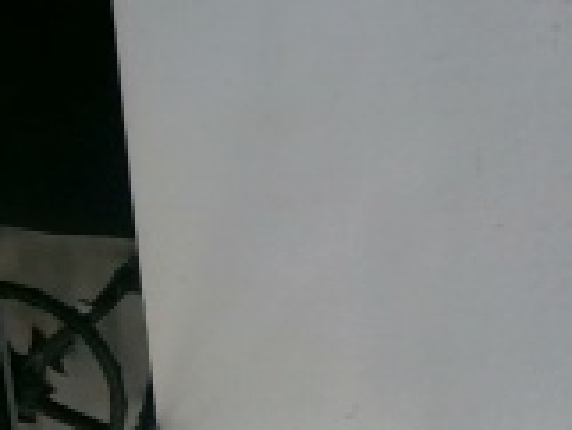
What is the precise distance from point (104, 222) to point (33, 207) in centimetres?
4.5

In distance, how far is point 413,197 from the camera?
0.35 m

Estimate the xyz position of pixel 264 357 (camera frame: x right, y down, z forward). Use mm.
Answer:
(-11, 71, 379)

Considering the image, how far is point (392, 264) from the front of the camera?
0.36 metres

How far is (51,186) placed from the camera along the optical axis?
1.593ft

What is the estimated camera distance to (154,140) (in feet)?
1.15

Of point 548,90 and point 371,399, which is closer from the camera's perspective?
point 548,90

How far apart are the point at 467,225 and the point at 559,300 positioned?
58 mm

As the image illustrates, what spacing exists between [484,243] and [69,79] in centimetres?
27.6

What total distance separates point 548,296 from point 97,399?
3.171ft

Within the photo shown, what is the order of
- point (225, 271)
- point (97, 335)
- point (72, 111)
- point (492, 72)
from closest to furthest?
point (492, 72) < point (225, 271) < point (72, 111) < point (97, 335)

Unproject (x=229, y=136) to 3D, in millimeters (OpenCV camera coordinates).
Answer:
(-25, -34, 349)

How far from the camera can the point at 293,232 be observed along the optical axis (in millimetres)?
360

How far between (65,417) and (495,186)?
0.90m

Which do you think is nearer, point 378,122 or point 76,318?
point 378,122

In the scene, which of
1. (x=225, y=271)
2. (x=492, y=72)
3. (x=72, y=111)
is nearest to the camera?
(x=492, y=72)

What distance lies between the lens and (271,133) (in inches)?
13.70

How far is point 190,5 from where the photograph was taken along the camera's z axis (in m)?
0.34

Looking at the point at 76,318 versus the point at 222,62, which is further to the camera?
the point at 76,318

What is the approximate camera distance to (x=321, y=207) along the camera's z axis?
14.02 inches

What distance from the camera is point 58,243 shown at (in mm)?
1125

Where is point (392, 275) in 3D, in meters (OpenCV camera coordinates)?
(0.050, 0.029, 0.363)

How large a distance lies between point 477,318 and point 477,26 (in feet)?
0.44
